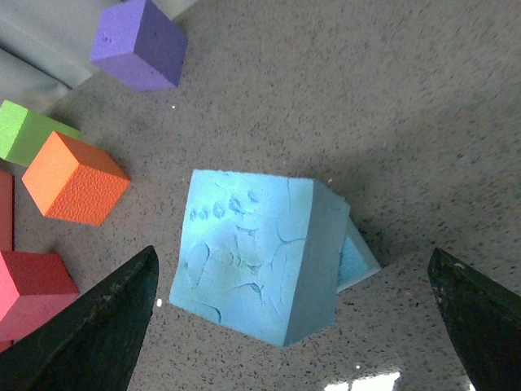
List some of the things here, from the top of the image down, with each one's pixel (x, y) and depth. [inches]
1. purple cube: [134, 43], 11.2 in
2. green block: [24, 132], 13.6 in
3. orange cube: [69, 179], 11.3 in
4. light blue cube: [260, 254], 4.9 in
5. red cube: [34, 288], 11.6 in

